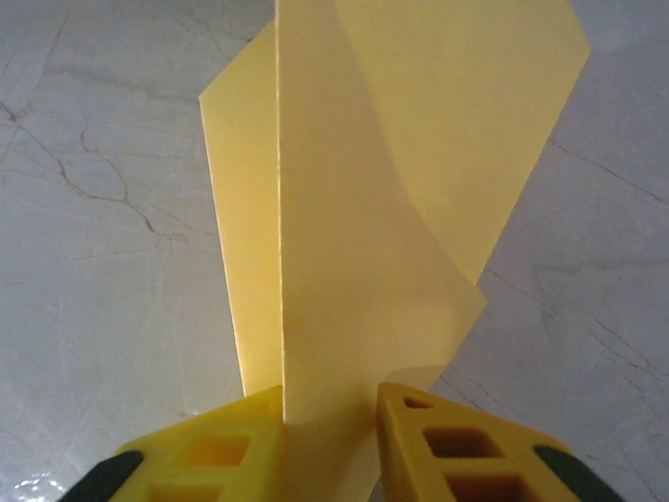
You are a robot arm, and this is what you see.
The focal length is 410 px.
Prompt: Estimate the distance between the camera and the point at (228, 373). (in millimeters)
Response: About 99 millimeters

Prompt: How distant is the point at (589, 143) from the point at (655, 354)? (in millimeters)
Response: About 66 millimeters

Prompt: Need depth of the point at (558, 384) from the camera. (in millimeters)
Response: About 107 millimeters

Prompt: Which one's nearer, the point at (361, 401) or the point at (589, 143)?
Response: The point at (361, 401)

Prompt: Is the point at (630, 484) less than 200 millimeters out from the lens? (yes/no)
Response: Yes

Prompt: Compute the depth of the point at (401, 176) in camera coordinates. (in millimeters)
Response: About 116 millimeters

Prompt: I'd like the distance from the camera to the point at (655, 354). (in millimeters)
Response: About 113 millimeters

